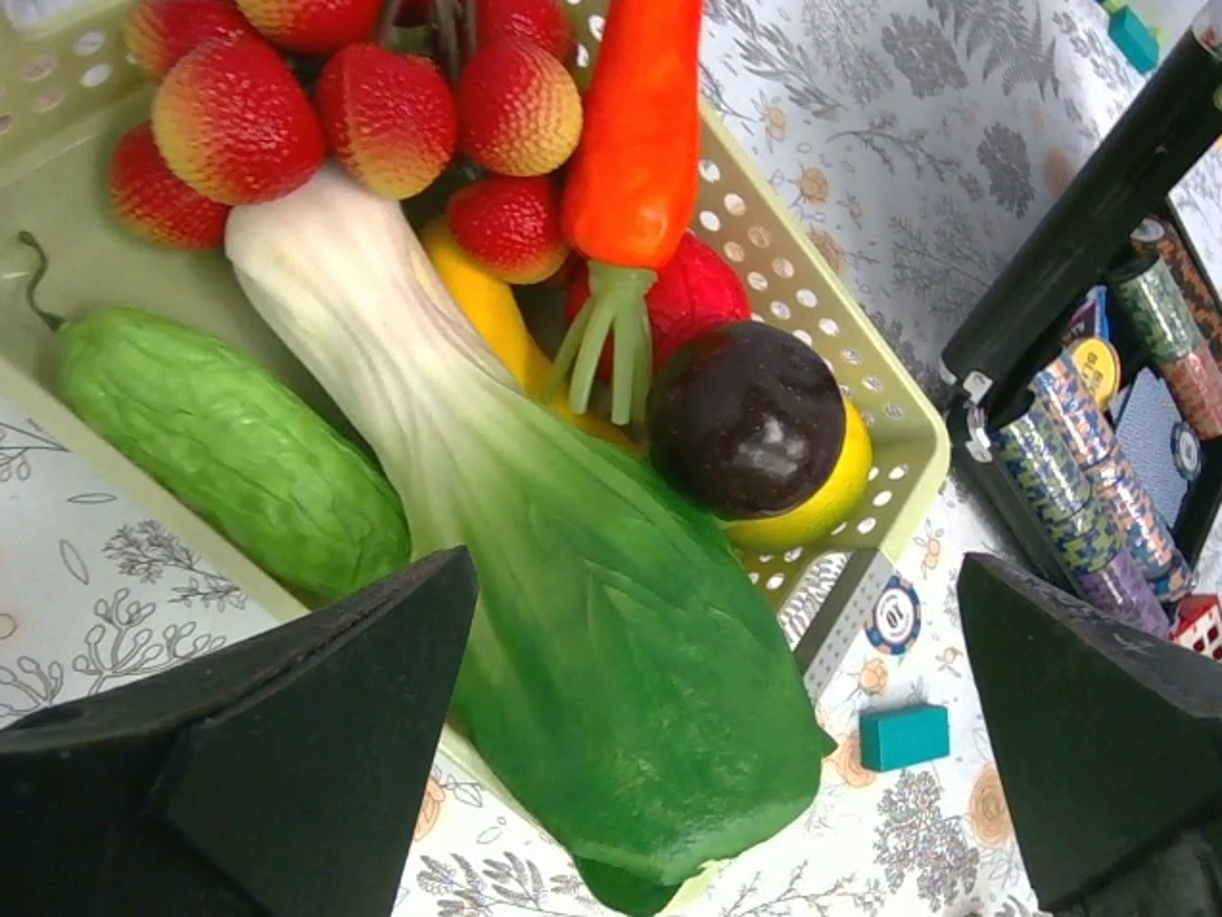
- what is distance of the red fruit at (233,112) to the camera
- About 19.9 centimetres
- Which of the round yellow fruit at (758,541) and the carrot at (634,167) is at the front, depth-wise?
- The carrot
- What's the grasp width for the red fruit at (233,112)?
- About 3.7 centimetres
